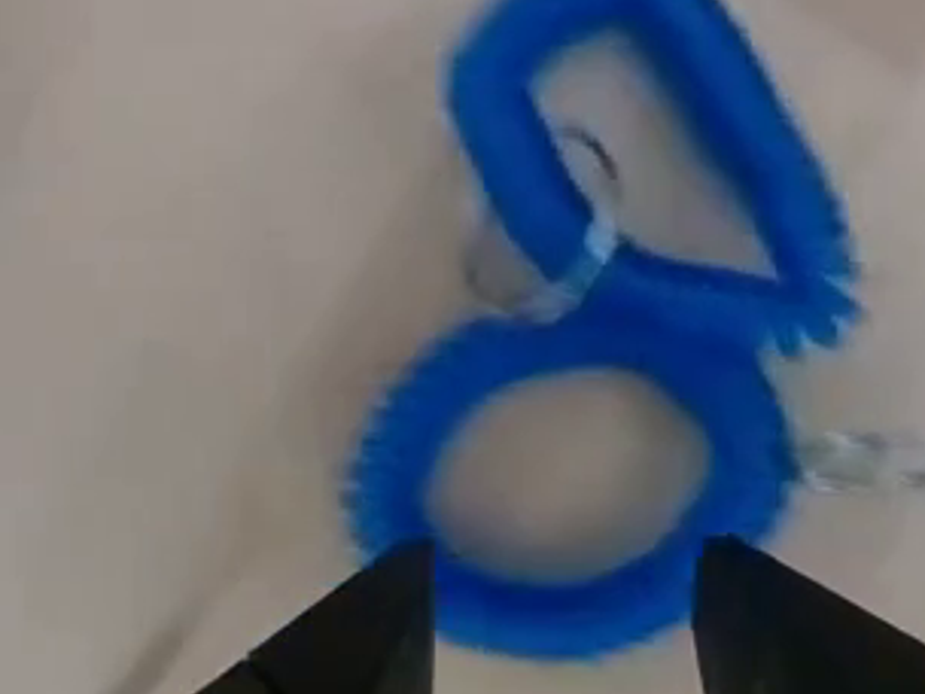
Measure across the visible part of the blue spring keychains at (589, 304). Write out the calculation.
Actual size ≈ 6.4 cm
Edge pixels: (366, 423), (825, 179)
Apparent size = √((825 − 366)² + (423 − 179)²) = 520 px
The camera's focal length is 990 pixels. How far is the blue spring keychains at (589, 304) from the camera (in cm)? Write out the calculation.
Depth = focal length × actual size ÷ apparent size = 990 × 6.4 ÷ 520 = 12.2 cm
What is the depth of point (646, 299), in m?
0.12
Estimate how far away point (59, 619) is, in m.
0.14
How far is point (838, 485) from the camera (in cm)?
13.6
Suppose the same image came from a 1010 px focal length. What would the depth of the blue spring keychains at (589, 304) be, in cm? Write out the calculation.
Depth = focal length × actual size ÷ apparent size = 1010 × 6.4 ÷ 520 = 12.4 cm
